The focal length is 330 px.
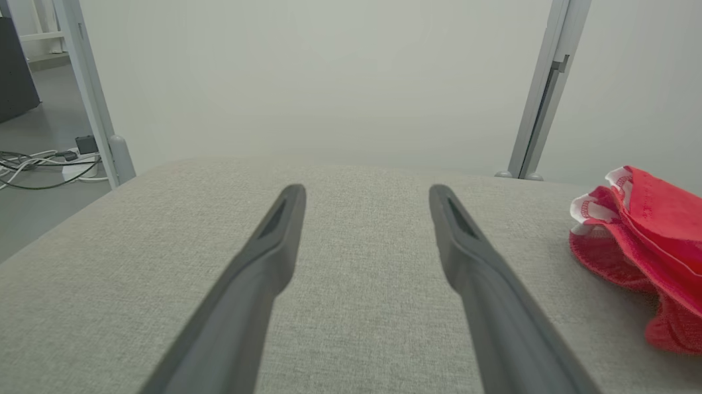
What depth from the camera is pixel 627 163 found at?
66.5 centimetres

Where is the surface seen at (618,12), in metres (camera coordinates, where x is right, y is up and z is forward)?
(0.493, 0.340, 0.527)

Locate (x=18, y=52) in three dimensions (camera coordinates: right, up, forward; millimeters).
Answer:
(-1641, 712, 1594)

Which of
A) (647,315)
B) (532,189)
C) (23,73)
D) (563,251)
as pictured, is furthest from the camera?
(23,73)

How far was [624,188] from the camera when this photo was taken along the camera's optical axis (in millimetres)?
261

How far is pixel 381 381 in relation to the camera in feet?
0.666

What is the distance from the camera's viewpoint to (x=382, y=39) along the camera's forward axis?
63.3 cm

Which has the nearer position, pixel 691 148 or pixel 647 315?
pixel 647 315

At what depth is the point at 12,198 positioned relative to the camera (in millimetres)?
1160

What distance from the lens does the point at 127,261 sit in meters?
0.293

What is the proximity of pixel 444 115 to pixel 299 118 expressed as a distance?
32.9 cm

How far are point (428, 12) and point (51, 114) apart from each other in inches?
81.59

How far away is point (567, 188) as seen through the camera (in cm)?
41.1

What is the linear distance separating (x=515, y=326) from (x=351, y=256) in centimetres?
23.4

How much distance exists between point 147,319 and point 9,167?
156.6 centimetres

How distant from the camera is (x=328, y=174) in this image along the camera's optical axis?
1.428 ft

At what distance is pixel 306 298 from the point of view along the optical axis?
0.836 feet

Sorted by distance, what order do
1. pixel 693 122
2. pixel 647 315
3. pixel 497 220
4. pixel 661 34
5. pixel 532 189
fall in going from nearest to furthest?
1. pixel 647 315
2. pixel 497 220
3. pixel 532 189
4. pixel 661 34
5. pixel 693 122

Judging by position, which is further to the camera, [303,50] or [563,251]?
[303,50]

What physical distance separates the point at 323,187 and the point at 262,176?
8.9cm

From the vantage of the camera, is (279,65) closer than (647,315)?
No

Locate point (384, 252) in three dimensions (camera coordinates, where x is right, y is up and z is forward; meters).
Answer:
(0.030, -0.049, 0.294)

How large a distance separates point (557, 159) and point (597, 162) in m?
0.089
